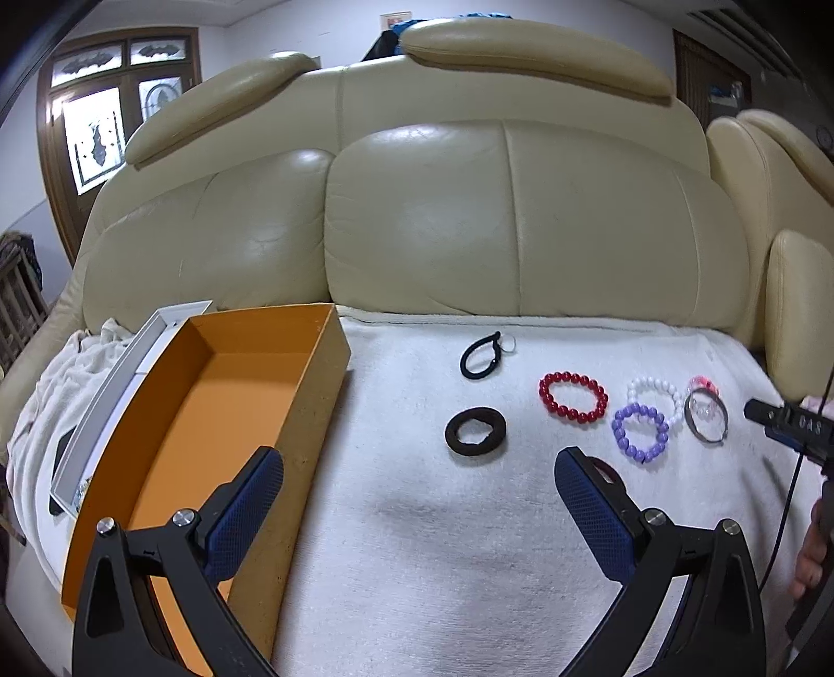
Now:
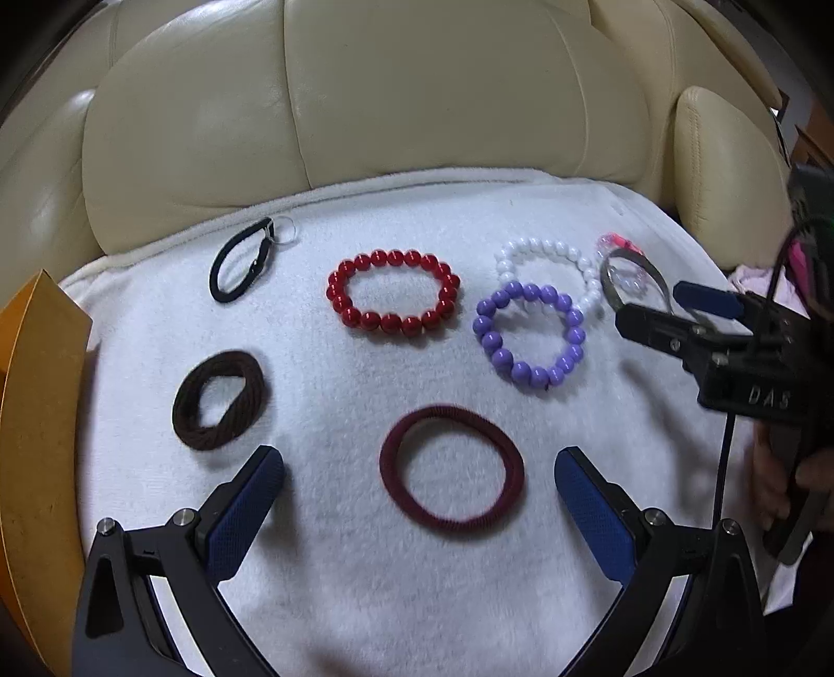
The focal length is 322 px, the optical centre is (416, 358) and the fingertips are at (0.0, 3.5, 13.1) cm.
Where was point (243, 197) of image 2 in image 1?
[473, 307]
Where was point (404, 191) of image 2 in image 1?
[577, 330]
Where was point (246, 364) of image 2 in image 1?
[498, 417]
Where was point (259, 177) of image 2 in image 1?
[488, 298]
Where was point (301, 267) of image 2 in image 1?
[520, 370]
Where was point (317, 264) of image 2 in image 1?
[530, 371]
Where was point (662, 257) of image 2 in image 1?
[732, 393]
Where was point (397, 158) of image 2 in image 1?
[576, 306]
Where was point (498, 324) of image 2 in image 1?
[624, 425]
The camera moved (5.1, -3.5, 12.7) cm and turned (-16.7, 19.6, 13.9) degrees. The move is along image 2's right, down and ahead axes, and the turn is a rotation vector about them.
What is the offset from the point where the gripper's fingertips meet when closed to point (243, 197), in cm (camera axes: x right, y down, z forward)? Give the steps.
In image 1: (473, 307)
Lens distortion: too large to triangulate
Depth ≈ 19.3 cm
Right of the camera ≈ -13.0 cm
Down from the camera ≈ -12.1 cm
Offset = (right, down, depth) - fingertips = (-13.0, -12.1, 19.3) - (0.0, 3.5, 13.1) = (-13.0, -15.6, 6.2) cm
Is that point where the fingertips would close? no
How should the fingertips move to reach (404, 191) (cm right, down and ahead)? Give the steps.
In image 1: (577, 330)
Lens distortion: too large to triangulate
Depth ≈ 21.7 cm
Right of the camera ≈ -0.9 cm
Down from the camera ≈ -12.4 cm
Offset = (right, down, depth) - fingertips = (-0.9, -12.4, 21.7) - (0.0, 3.5, 13.1) = (-0.9, -15.9, 8.6) cm
Is that point where the fingertips would close? no
